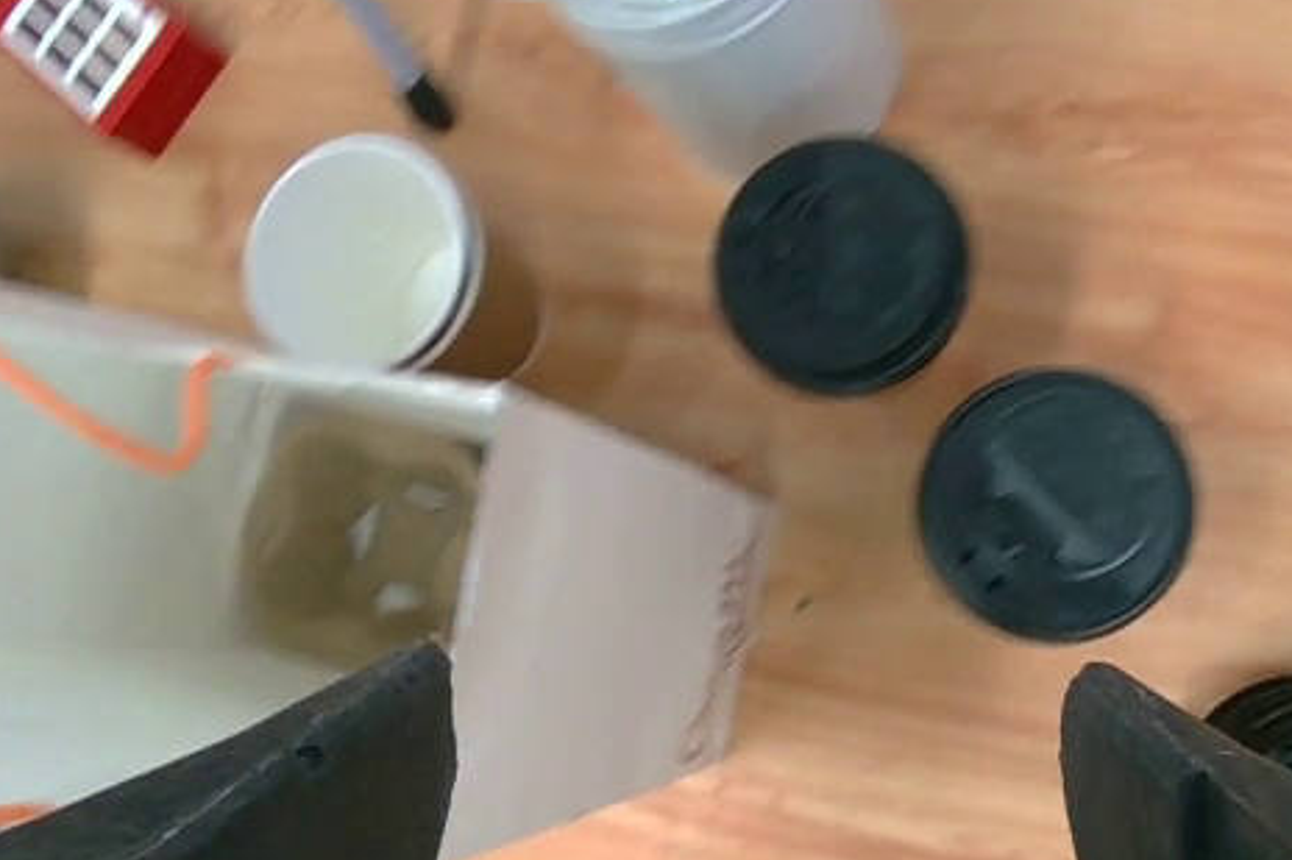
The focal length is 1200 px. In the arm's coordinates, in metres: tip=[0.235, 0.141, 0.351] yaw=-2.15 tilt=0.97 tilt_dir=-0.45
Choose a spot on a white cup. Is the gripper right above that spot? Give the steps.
White cup: pixel (366, 274)
Going straight down, the gripper lands at: (961, 643)
Gap right in the image ≈ -0.208 m
Gap up in the image ≈ 0.137 m
Image right, in the arm's axes = (cos(yaw), sin(yaw)) = (cos(-2.15), sin(-2.15)) = (-0.547, -0.837)
Image up, in the arm's axes = (-sin(yaw), cos(yaw)) = (0.837, -0.547)
Move = gap right × image right + gap up × image up = -0.208 × (-0.547, -0.837) + 0.137 × (0.837, -0.547) = (0.228, 0.099) m
Target = tip + move = (0.235, 0.141) + (0.228, 0.099) = (0.463, 0.240) m
Distance to move = √(0.228² + 0.099²) = 0.249 m
Lined up (within 0.02 m)? 0.249 ≥ 0.02, so no
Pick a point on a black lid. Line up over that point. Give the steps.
Black lid: pixel (1053, 482)
Going straight down, the gripper lands at: (961, 643)
Gap right in the image ≈ 0.037 m
Gap up in the image ≈ 0.052 m
Image right, in the arm's axes = (cos(yaw), sin(yaw)) = (cos(-2.15), sin(-2.15)) = (-0.547, -0.837)
Image up, in the arm's axes = (-sin(yaw), cos(yaw)) = (0.837, -0.547)
Move = gap right × image right + gap up × image up = 0.037 × (-0.547, -0.837) + 0.052 × (0.837, -0.547) = (0.023, -0.059) m
Target = tip + move = (0.235, 0.141) + (0.023, -0.059) = (0.258, 0.082) m
Distance to move = √(0.023² + (-0.059)²) = 0.063 m
Already lined up (within 0.02 m)? 0.063 ≥ 0.02, so no
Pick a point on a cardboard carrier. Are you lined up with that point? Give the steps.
Cardboard carrier: pixel (382, 538)
Going straight down, the gripper lands at: (961, 643)
Gap right in the image ≈ -0.257 m
Gap up in the image ≈ 0.048 m
Image right, in the arm's axes = (cos(yaw), sin(yaw)) = (cos(-2.15), sin(-2.15)) = (-0.547, -0.837)
Image up, in the arm's axes = (-sin(yaw), cos(yaw)) = (0.837, -0.547)
Move = gap right × image right + gap up × image up = -0.257 × (-0.547, -0.837) + 0.048 × (0.837, -0.547) = (0.181, 0.189) m
Target = tip + move = (0.235, 0.141) + (0.181, 0.189) = (0.416, 0.330) m
Distance to move = √(0.181² + 0.189²) = 0.262 m
Lined up (within 0.02 m)? 0.262 ≥ 0.02, so no
